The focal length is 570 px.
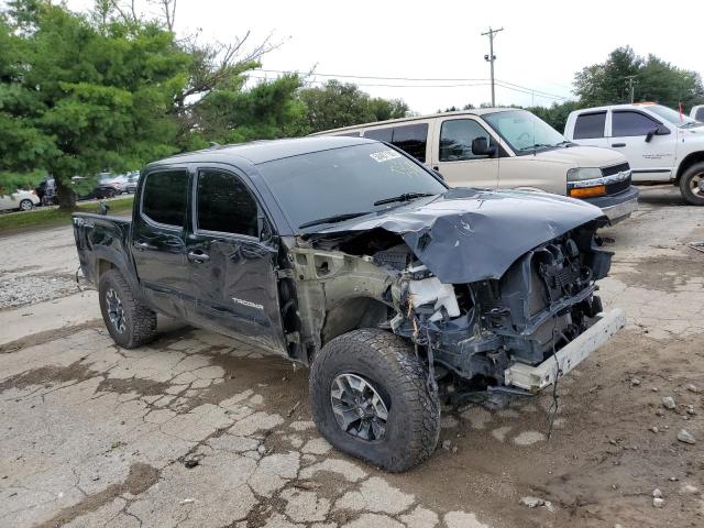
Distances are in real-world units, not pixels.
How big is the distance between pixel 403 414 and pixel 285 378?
1836mm

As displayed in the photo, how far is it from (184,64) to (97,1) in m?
3.89

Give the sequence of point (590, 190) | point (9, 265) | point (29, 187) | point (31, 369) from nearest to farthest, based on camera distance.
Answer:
point (31, 369) → point (590, 190) → point (9, 265) → point (29, 187)

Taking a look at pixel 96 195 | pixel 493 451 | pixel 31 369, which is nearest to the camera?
pixel 493 451

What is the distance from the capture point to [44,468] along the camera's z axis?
12.0 ft

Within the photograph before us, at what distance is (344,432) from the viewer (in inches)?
133

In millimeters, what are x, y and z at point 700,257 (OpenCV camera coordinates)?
(4277, -74, 7016)

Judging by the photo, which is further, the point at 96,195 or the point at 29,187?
the point at 96,195

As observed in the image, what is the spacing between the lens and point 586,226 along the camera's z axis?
12.0 ft

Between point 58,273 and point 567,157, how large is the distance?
8.61 meters

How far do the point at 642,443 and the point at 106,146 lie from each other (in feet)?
65.3

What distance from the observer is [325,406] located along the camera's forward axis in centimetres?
345

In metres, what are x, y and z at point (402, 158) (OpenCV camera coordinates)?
(0.42, -0.87, 4.75)

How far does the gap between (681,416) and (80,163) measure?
19.2m

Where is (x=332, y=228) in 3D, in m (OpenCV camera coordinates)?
(-0.12, -0.22, 3.57)

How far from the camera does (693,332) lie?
4711 mm

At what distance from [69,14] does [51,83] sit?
2.74 meters

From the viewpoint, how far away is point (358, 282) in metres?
3.28

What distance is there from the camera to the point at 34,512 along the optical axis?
10.6 feet

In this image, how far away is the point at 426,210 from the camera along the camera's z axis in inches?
138

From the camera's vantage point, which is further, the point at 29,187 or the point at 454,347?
the point at 29,187

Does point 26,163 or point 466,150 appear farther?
point 26,163

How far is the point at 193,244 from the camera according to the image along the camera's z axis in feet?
14.4
